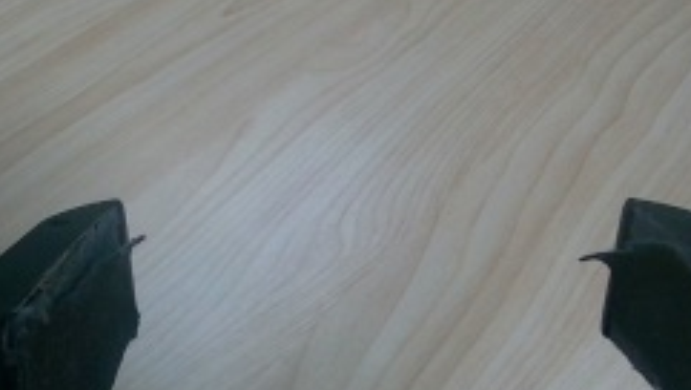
Depth reading at the point at column 253, row 262?

Close to 260 millimetres.

Which object, the point at column 597, row 245 or the point at column 73, row 359, has more distance to the camera?

The point at column 597, row 245 is the farther one.

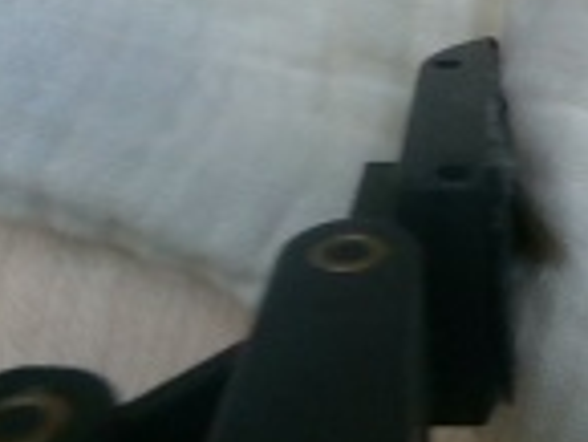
Depth reading at the point at column 302, row 200?

Close to 101 millimetres.

Which object, the point at column 407, row 285 or the strip at column 26, row 30, has more distance to the camera?

The strip at column 26, row 30 is the farther one.

